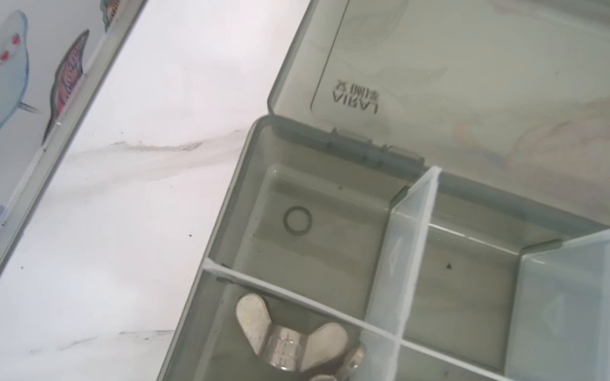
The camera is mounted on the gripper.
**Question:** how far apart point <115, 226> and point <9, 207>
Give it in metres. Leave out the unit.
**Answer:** 0.116

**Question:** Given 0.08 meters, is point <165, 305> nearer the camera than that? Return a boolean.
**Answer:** False

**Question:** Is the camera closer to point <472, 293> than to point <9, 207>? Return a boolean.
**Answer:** True

